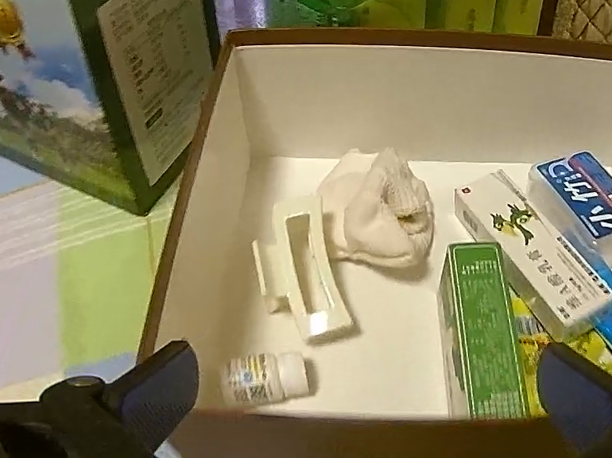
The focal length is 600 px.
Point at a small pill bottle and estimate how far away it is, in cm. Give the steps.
Pixel: (261, 377)
Endpoints: (221, 386), (306, 373)
Apparent size = √((306 - 221)² + (386 - 373)²) = 86 px
True size ≈ 5.1 cm
Depth = focal length × true size / apparent size = 600 × 5.1 / 86 = 35.6 cm
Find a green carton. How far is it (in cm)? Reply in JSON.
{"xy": [479, 330], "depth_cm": 32.5}
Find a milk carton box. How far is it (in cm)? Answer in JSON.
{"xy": [50, 36], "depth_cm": 31.7}
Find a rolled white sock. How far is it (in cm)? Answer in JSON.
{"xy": [388, 211], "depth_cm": 38.0}
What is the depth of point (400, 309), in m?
0.401
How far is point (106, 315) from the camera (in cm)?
38.9
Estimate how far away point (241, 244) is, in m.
0.424
